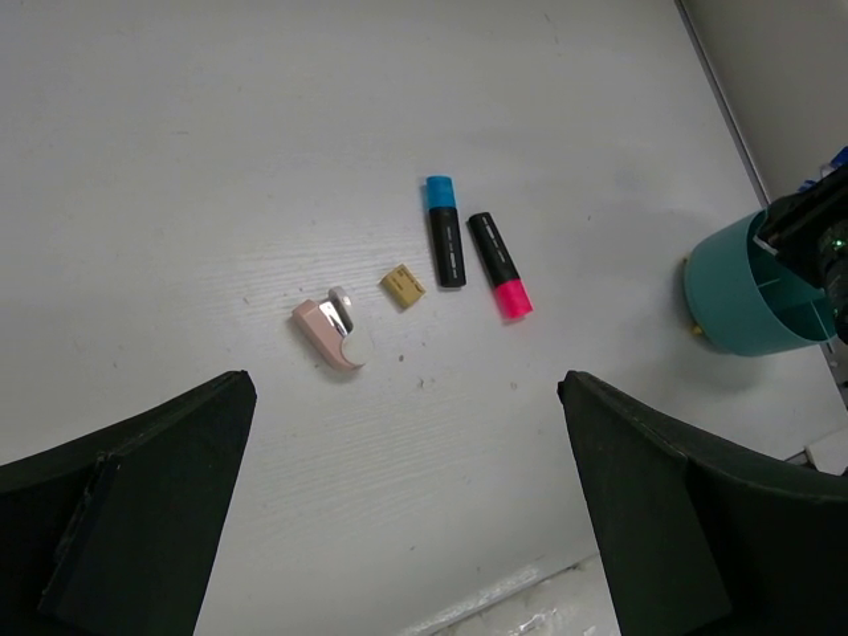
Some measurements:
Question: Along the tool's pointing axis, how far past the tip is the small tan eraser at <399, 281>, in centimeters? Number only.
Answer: 22.2

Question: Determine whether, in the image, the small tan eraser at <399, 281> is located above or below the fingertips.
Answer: Above.

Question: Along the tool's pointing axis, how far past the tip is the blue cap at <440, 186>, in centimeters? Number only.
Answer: 31.7

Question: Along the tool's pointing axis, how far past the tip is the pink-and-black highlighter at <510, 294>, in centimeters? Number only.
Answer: 24.0

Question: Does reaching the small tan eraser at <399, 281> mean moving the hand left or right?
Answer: left

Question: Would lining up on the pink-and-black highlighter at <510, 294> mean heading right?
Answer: Yes.

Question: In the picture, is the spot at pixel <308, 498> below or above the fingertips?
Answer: Below.

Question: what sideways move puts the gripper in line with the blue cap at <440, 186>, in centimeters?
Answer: 1.9 to the right

